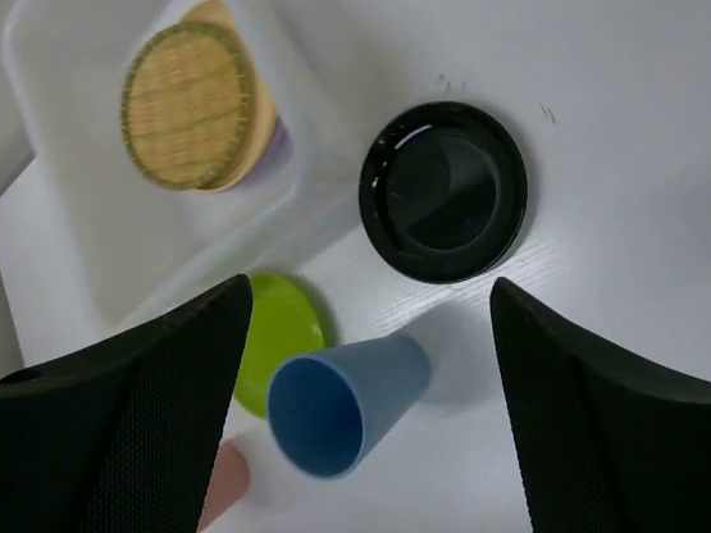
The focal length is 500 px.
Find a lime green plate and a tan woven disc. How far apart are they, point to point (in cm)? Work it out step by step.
Lime green plate: at (285, 327), depth ~ 51.0 cm
Tan woven disc: at (188, 85), depth ~ 53.9 cm
Gap in the image plane ~ 27.7 cm
Depth gap = 53.9 - 51.0 = 2.9 cm
Distance = sqrt(gap in the image plane**2 + depth gap**2) = sqrt(27.7**2 + 2.9**2) = 27.9 cm
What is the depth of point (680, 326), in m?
0.344
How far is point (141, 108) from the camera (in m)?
0.561
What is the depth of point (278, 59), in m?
0.366
